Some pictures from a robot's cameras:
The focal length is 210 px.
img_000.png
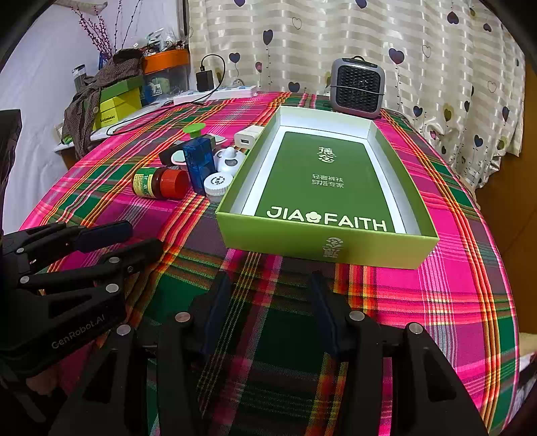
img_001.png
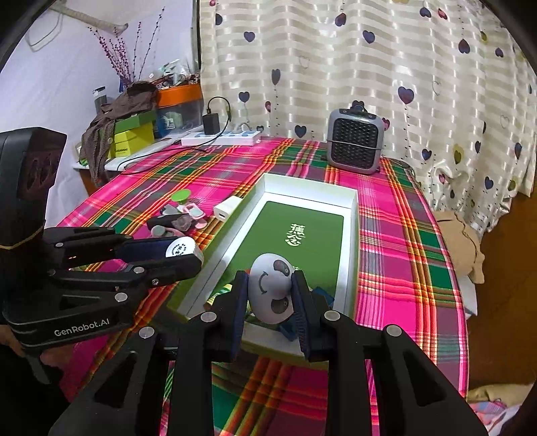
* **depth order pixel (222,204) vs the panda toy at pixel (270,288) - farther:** pixel (222,204)
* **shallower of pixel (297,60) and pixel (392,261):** pixel (392,261)
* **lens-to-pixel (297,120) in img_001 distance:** 66.4 cm
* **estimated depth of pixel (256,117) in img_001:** 75.9 cm
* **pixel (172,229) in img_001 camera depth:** 23.9 cm
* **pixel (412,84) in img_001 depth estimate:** 43.8 cm
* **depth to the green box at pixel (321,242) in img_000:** 12.2 cm
